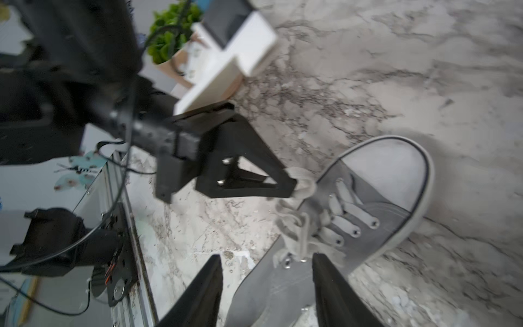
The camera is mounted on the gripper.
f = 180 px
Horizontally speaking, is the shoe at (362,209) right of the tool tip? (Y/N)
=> Y
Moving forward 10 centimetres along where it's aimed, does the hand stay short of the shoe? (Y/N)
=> N
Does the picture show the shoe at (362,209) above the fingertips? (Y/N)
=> Y
